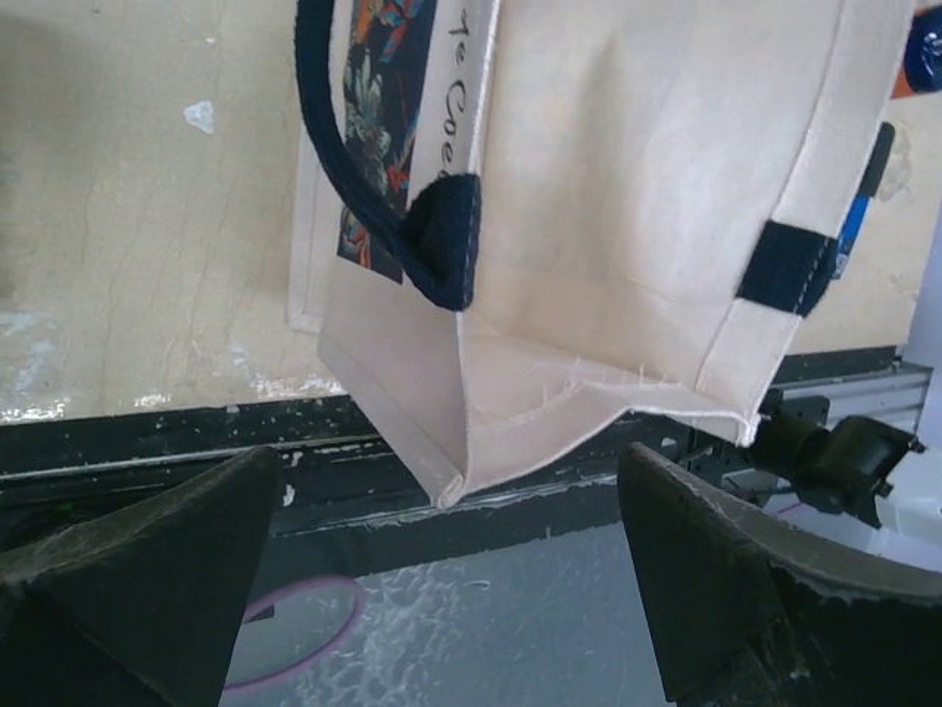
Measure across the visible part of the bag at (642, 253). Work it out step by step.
Physical size ≈ 24.6 cm
Edges: (337, 253), (835, 253)
Size in the image = 835 − 337 = 498 px
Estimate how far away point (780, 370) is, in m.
0.612
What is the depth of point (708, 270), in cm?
26.3
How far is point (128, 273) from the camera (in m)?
0.335
